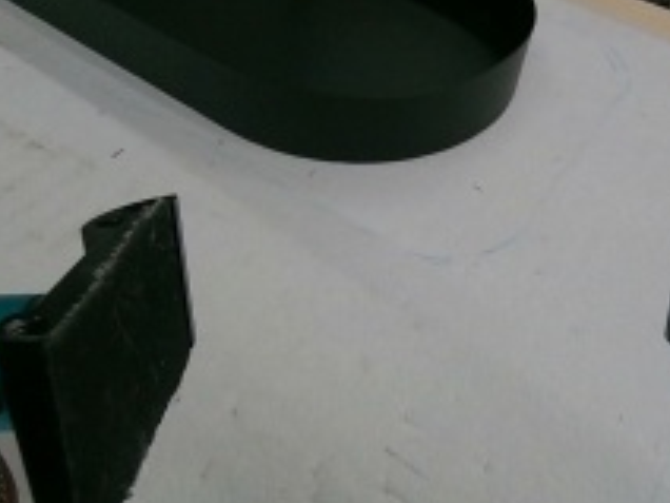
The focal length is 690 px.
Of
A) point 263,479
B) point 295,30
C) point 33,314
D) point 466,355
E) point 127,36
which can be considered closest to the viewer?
point 33,314

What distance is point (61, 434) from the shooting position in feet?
0.240

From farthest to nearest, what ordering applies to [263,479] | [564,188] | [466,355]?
[564,188]
[466,355]
[263,479]

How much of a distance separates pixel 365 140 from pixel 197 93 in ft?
0.223

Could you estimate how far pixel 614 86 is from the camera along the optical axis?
11.97 inches

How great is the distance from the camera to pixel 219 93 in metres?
0.258

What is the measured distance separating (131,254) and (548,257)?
0.556 ft

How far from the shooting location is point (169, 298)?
10.6cm

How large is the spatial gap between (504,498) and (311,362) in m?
0.065

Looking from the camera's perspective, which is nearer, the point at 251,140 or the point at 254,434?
the point at 254,434

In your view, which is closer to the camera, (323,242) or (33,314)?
(33,314)

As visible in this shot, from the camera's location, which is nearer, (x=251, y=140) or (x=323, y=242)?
(x=323, y=242)

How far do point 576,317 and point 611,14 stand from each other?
0.724 ft

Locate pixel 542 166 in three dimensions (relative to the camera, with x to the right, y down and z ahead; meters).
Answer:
(0.080, -0.033, 0.263)

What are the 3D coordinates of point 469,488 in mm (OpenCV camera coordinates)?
(35, 61, 173)

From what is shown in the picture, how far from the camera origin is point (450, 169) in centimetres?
25.9

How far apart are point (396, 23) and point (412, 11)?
0.015 meters

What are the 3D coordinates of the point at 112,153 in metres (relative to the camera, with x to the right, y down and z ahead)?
(-0.081, -0.036, 0.257)

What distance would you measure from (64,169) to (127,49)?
6.3 cm

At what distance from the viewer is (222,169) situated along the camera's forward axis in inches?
9.98

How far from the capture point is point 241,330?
8.07 inches

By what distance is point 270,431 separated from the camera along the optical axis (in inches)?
7.20

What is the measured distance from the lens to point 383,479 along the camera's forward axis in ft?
0.572
